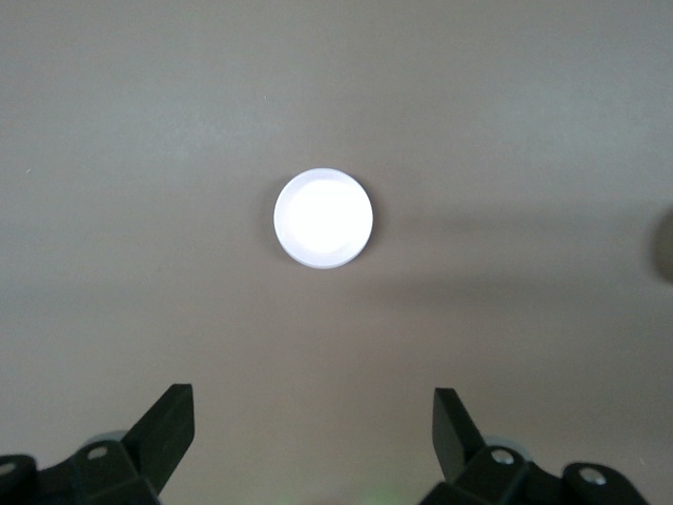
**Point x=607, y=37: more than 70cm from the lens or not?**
no

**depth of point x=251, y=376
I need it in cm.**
58.2cm

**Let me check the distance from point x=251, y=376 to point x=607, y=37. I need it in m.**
0.634m

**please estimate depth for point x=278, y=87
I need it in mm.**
507mm

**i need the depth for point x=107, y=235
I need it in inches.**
21.4in

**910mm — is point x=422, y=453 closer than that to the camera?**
yes

